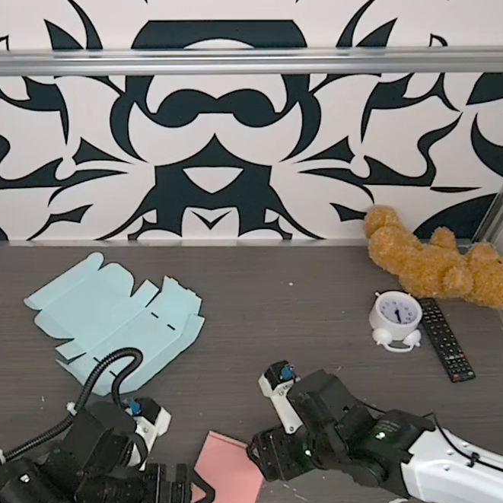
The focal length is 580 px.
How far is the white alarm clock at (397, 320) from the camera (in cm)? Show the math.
Opposite edges: (397, 289), (397, 351)
True size ≈ 12.4 cm
Size in pixels = 351 − 289 = 62 px
Distance from the camera = focal length × true size ÷ size in pixels = 580 × 12.4 ÷ 62 = 116.0 cm
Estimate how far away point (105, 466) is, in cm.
62.0
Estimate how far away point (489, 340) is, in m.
1.084
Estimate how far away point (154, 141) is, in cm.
109.6
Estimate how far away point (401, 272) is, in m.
1.081
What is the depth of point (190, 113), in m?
1.044
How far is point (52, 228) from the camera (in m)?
1.252
